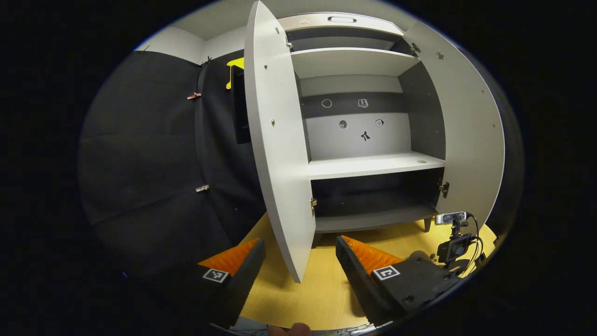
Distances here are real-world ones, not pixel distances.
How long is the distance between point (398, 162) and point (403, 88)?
452 millimetres

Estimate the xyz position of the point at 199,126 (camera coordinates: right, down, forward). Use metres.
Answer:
(-0.670, -0.336, 0.810)

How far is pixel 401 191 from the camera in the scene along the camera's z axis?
21.86 inches

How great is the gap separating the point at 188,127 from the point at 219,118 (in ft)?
0.740

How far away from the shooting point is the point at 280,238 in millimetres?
194

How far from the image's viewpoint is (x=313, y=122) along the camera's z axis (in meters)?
0.621

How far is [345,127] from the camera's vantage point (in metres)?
0.603

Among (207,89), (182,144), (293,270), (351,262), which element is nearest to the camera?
(351,262)

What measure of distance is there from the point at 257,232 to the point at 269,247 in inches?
5.99

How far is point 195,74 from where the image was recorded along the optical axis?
715 mm

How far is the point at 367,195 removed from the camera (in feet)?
1.957

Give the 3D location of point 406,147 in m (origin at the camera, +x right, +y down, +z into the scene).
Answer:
(0.509, -0.122, 0.565)

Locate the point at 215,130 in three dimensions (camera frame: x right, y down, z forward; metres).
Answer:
(-0.565, -0.301, 0.871)

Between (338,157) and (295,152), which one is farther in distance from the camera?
(338,157)

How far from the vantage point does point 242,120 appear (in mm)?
182

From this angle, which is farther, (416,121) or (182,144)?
(182,144)

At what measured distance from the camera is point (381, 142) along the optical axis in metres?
0.589

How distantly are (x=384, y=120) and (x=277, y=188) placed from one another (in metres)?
0.624

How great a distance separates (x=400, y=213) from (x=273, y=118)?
51.7cm

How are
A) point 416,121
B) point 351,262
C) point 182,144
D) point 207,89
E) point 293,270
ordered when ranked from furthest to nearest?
point 207,89
point 182,144
point 416,121
point 293,270
point 351,262

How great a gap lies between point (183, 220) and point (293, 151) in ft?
2.702

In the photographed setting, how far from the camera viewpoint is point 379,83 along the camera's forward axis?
0.512 metres

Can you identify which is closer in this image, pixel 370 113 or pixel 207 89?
pixel 370 113
